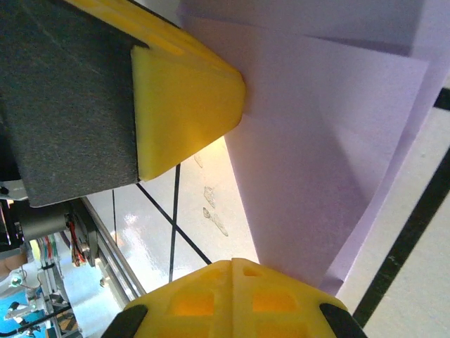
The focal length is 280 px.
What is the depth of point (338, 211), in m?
0.078
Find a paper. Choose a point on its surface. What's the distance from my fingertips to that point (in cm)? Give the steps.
Where the fingertips would meet: pixel (230, 274), depth: about 9.3 cm
Paper: pixel (313, 144), depth: about 8.0 cm
Ahead = object depth - fingertip depth = 8.0 - 9.3 = -1.3 cm
Right of the fingertips: about 2.3 cm
Down from the fingertips: about -4.2 cm
Distance = sqrt(ahead^2 + right^2 + down^2) = sqrt((-1.3)^2 + 2.3^2 + (-4.2)^2) = 5.0 cm
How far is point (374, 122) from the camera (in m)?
0.066
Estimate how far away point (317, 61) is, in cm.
7.3
